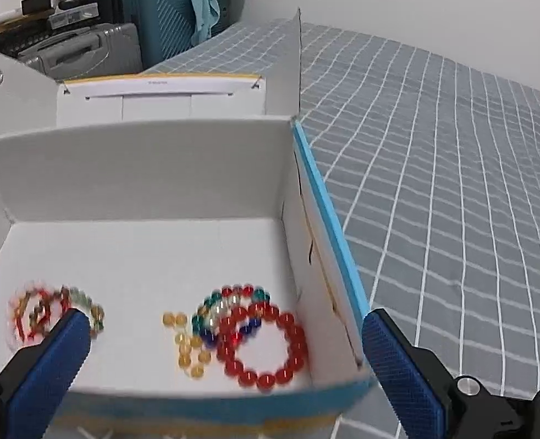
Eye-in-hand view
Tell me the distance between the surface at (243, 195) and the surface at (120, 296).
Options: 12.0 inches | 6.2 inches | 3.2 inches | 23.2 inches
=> 6.2 inches
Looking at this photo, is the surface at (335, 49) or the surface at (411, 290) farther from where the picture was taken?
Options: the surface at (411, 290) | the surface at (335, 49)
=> the surface at (335, 49)
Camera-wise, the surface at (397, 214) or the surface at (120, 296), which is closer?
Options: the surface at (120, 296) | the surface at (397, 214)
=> the surface at (120, 296)
